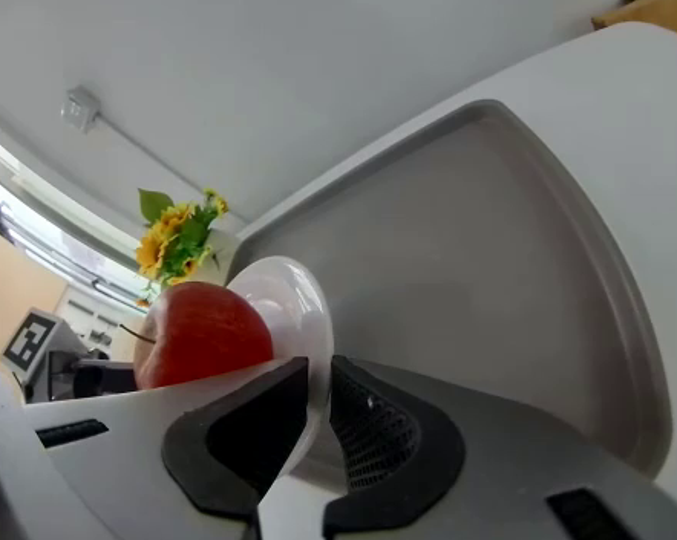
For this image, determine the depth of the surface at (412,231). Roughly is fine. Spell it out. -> seventeen centimetres
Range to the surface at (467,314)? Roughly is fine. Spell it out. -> twelve centimetres
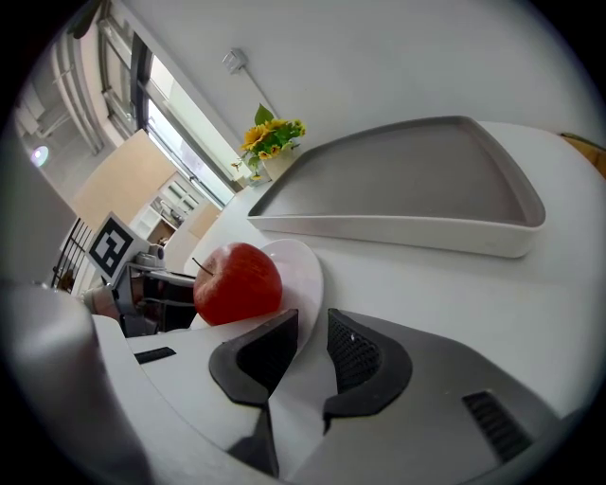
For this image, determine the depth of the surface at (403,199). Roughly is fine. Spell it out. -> twelve centimetres
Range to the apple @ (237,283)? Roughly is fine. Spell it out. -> ten centimetres
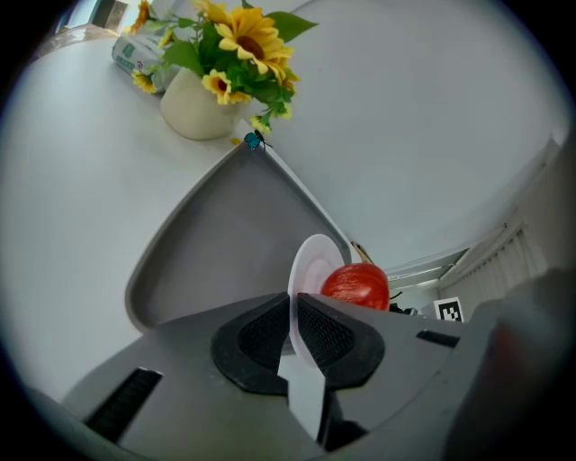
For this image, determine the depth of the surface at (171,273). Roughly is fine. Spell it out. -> eight centimetres
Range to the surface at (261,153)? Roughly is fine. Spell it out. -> twenty-one centimetres
